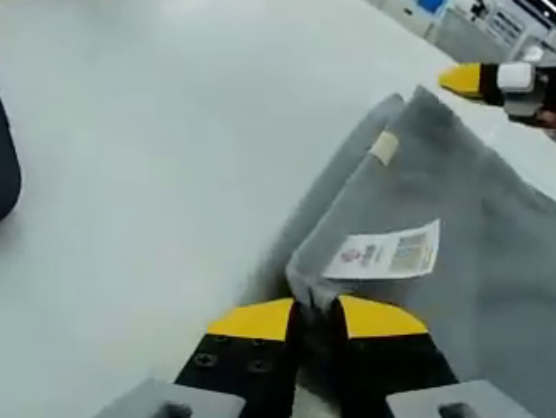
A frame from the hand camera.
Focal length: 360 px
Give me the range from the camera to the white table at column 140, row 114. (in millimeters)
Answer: roughly 179 millimeters
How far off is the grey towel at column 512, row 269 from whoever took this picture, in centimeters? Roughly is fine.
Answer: roughly 21 centimeters
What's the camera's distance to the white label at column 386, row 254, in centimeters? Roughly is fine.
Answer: roughly 14 centimeters
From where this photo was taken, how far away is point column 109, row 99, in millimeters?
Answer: roughly 176 millimeters
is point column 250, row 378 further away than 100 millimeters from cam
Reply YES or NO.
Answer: NO
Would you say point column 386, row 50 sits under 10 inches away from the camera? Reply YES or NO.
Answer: NO
